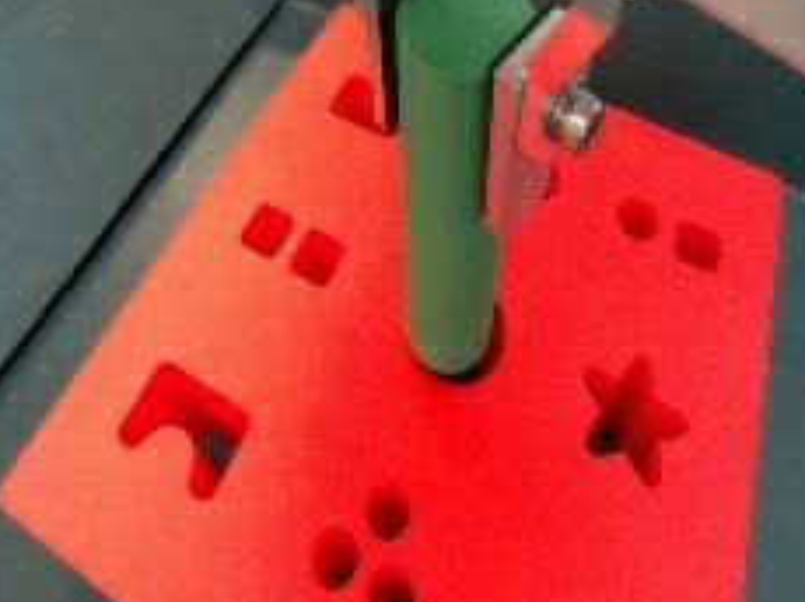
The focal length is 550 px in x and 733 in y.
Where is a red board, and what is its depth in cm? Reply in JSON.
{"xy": [379, 530], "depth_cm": 18.5}
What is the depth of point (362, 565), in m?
0.170
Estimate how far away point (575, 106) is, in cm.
10.7
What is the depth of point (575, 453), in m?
0.186
